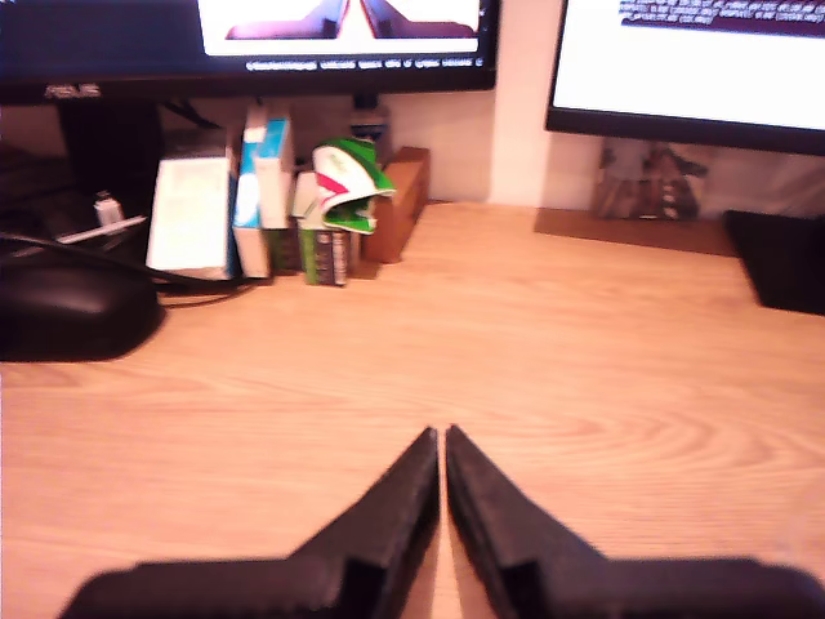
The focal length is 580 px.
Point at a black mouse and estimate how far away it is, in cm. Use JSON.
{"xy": [72, 310], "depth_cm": 34.5}
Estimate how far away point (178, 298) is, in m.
0.424
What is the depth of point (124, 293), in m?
0.365
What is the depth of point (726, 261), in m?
0.514
